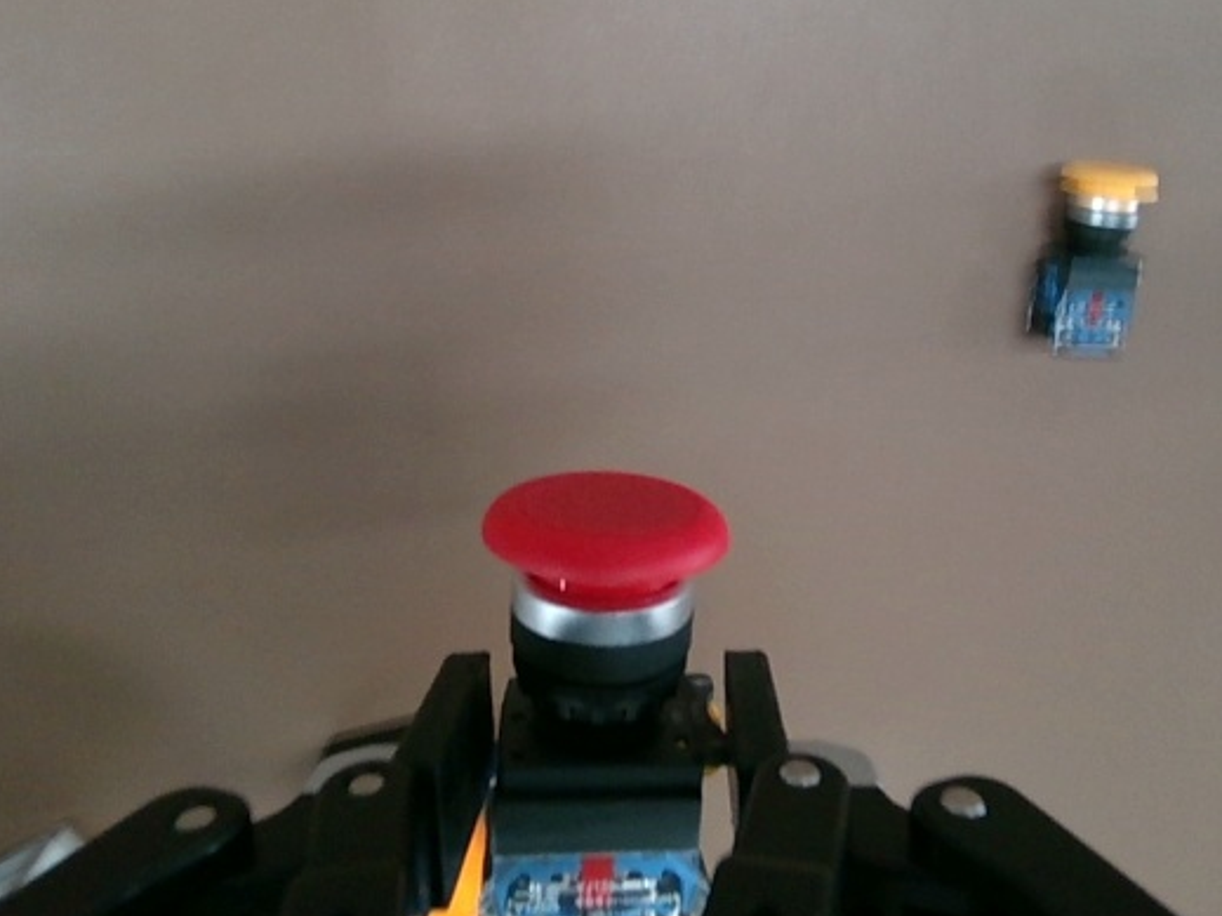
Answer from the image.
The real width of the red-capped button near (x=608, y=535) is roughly 38 millimeters.
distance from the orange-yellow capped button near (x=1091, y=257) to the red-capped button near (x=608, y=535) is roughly 324 millimeters
